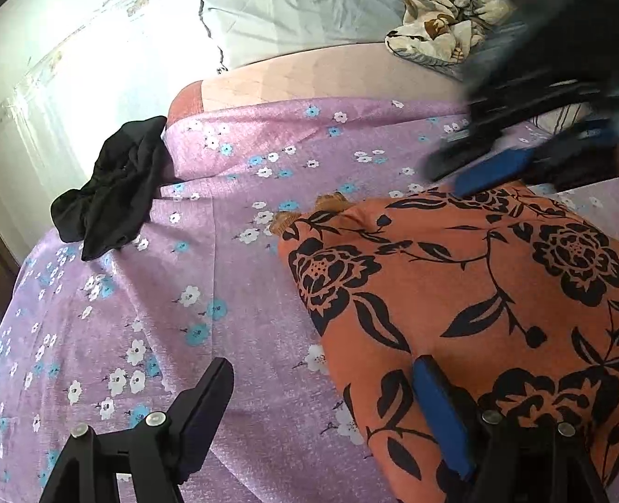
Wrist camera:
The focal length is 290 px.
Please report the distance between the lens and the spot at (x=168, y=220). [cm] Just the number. 37.9
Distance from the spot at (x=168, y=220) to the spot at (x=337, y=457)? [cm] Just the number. 37.5
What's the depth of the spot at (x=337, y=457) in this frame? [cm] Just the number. 11.5
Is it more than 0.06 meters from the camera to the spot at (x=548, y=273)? Yes.
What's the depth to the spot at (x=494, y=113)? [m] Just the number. 0.092
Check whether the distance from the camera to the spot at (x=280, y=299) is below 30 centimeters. Yes.
